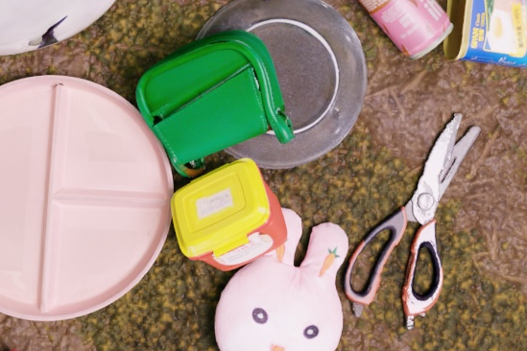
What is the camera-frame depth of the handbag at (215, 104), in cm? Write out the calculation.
Opposite edges: (144, 119), (275, 70)
Physical span across the line of sight ~ 13.1 cm
Span in the image = sqrt((275 - 144)**2 + (119 - 70)**2) = 140 px
Focal length ~ 880 px
Depth = focal length * physical span / span in the image = 880 * 13.1 / 140 = 82.3 cm
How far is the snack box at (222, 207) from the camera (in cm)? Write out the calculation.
Opposite edges: (175, 234), (281, 207)
Physical span across the line of sight ~ 10.1 cm
Span in the image = sqrt((281 - 175)**2 + (234 - 207)**2) = 109 px
Depth = focal length * physical span / span in the image = 880 * 10.1 / 109 = 81.5 cm
